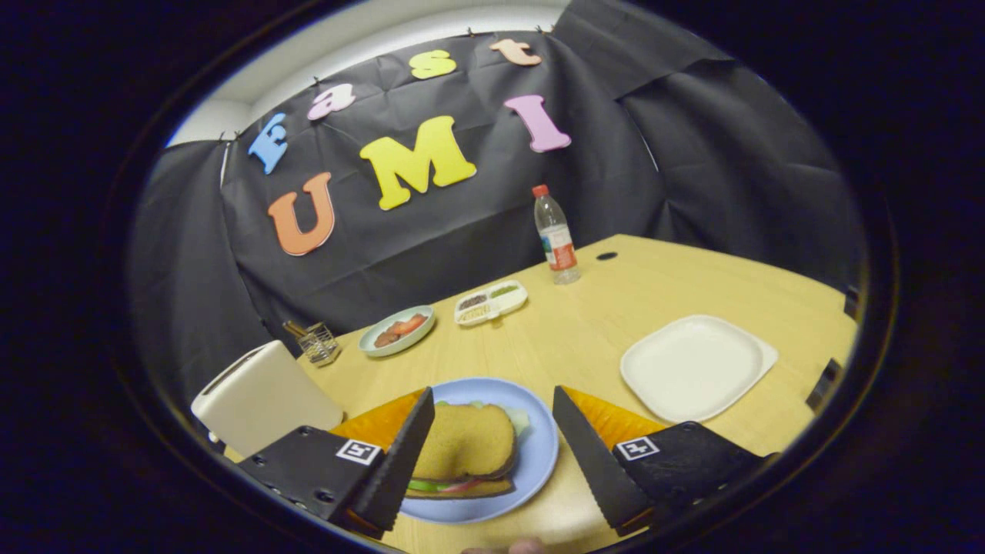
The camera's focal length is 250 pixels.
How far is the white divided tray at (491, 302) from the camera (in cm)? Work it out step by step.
Physical span ~ 17.2 cm
Opposite edges: (454, 317), (526, 290)
Span in pixels = sqrt((526 - 454)**2 + (317 - 290)**2) = 77 px
Depth = focal length * physical span / span in pixels = 250 * 17.2 / 77 = 55.8 cm
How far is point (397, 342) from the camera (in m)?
0.448
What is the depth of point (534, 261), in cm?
88.3
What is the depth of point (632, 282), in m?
0.414
